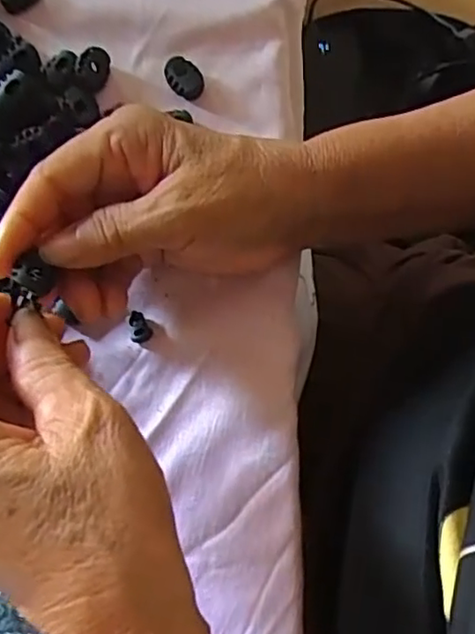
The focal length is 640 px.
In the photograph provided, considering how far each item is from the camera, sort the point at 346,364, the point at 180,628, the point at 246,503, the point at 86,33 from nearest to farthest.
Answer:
the point at 180,628 < the point at 246,503 < the point at 86,33 < the point at 346,364

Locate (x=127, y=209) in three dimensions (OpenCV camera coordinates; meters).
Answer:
(-0.045, -0.044, 0.261)

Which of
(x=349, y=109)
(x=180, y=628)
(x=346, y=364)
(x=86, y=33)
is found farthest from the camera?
(x=349, y=109)

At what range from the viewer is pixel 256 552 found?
0.30 m

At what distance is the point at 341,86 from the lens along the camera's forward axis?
22.40 inches

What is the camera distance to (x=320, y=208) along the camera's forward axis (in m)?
0.29

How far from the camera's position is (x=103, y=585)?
186 millimetres

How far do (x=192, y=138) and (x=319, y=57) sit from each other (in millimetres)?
359

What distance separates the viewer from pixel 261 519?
0.984 ft

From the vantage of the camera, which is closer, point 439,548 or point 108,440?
point 108,440

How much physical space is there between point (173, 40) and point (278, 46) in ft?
0.19

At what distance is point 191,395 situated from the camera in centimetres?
31.0

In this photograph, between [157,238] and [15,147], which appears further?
[15,147]

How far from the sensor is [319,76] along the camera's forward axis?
57.6 cm

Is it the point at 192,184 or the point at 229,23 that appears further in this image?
the point at 229,23

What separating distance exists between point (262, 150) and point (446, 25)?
415 mm

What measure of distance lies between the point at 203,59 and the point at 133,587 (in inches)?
10.52

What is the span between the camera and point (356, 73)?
557mm

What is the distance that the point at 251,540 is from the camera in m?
0.30

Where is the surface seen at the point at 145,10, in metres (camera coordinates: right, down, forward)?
(-0.050, -0.167, 0.349)

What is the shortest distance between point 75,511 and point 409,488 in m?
0.14

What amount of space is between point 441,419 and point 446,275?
16.9 cm

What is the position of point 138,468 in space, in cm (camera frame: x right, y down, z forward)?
(-3.1, 4.8, 20.3)
